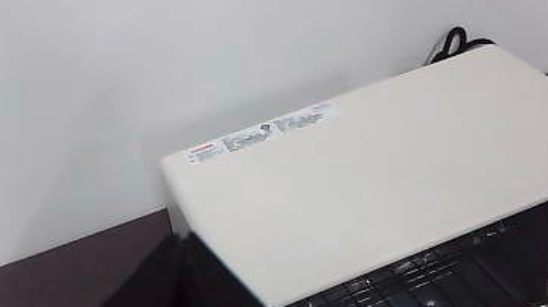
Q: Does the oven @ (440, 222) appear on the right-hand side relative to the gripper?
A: Yes
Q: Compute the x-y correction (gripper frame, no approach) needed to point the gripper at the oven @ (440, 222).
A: Right 19.0 centimeters and down 17.9 centimeters
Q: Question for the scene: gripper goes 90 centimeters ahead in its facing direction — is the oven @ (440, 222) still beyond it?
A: No
